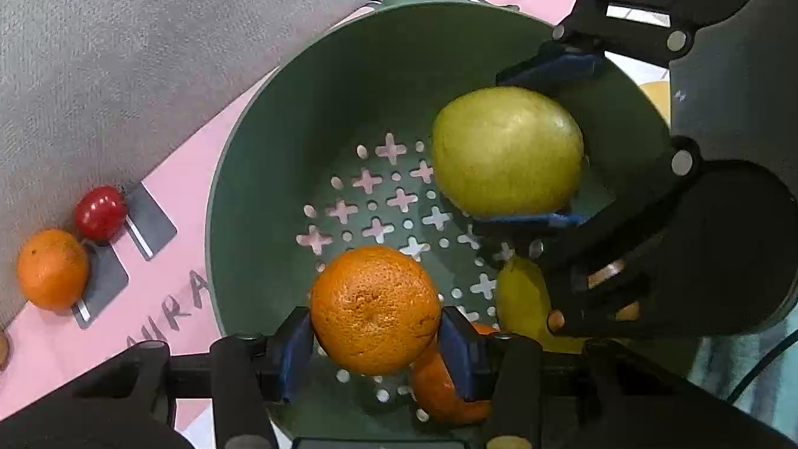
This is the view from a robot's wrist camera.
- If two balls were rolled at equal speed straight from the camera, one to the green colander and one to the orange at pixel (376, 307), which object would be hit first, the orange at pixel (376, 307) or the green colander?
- The orange
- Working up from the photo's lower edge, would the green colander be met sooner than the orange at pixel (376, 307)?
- No
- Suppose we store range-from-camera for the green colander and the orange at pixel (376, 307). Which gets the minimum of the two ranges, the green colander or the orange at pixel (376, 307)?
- The orange
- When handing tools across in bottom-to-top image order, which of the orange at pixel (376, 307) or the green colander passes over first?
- The orange
